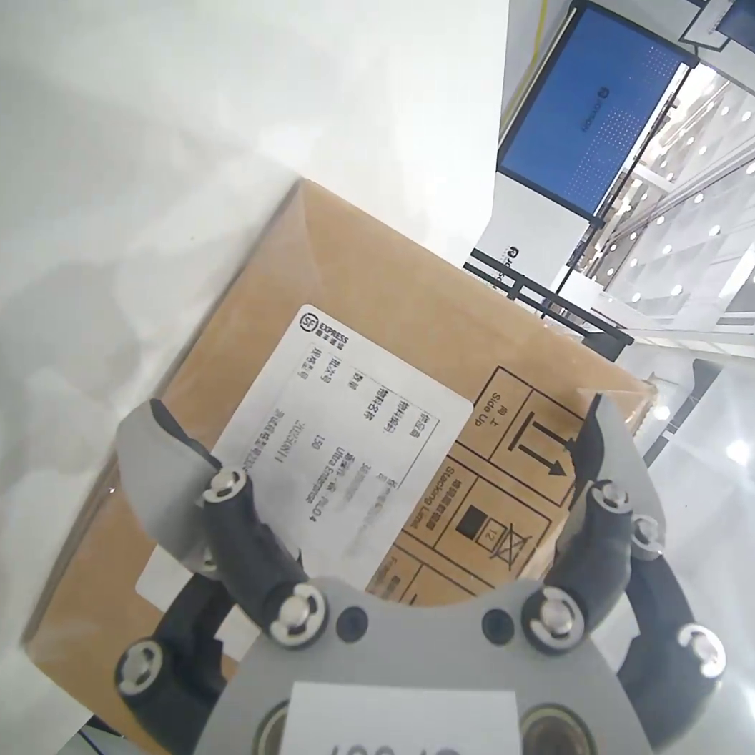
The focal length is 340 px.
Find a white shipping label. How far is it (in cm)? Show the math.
Pixel: (332, 443)
Opposite edges: (243, 398), (415, 503)
Size in the image = √((415 − 243)² + (503 − 398)²) = 202 px
Actual size ≈ 7.5 cm
Distance = focal length × actual size ÷ size in the image = 340 × 7.5 ÷ 202 = 12.6 cm
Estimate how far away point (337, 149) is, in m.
0.148
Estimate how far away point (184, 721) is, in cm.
5.3
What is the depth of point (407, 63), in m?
0.156
